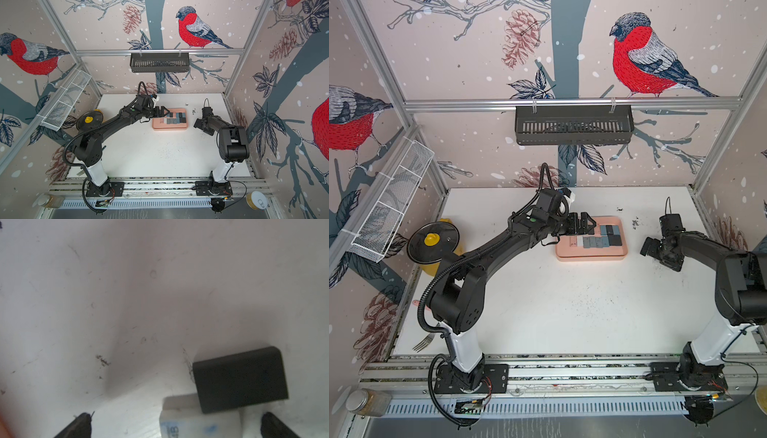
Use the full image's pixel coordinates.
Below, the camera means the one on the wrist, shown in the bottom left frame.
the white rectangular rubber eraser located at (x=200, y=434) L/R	right
